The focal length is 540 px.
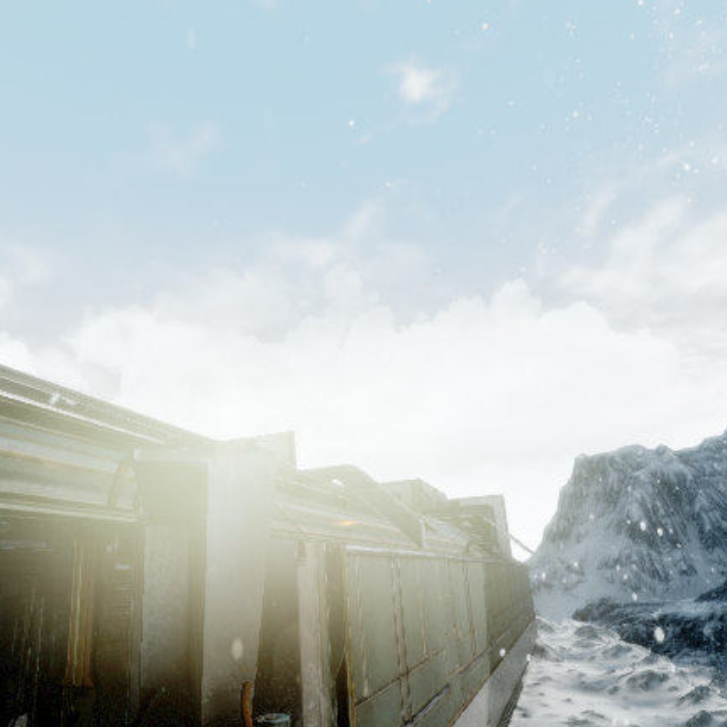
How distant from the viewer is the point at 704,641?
17025 mm

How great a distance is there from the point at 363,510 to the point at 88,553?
566cm

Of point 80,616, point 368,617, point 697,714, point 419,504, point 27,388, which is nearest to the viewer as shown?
point 80,616

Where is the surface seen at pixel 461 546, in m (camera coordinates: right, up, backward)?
(1.95, -3.74, -10.76)

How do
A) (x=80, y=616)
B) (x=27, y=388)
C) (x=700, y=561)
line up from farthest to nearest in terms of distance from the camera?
(x=700, y=561) → (x=27, y=388) → (x=80, y=616)

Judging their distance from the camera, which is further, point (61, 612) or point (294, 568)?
point (61, 612)

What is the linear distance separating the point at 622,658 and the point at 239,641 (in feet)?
61.0

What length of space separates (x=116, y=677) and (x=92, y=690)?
4.5 inches

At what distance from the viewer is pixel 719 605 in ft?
63.2

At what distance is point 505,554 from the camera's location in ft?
58.3

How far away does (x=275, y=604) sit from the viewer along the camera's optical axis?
2944 mm

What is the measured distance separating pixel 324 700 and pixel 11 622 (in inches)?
349

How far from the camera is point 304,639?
3175 millimetres

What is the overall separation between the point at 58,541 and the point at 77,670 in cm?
861

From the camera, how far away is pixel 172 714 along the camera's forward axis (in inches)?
57.5

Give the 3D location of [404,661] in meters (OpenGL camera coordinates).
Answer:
(0.35, -2.59, -4.45)

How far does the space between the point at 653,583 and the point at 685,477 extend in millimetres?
7520

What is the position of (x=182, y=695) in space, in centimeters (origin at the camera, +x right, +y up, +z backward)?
(-63, -117, -171)

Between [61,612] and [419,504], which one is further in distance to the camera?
[419,504]

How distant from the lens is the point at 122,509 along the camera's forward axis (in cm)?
225

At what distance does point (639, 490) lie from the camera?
112ft

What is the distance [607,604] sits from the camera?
1100 inches

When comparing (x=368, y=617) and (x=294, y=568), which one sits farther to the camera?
(x=368, y=617)
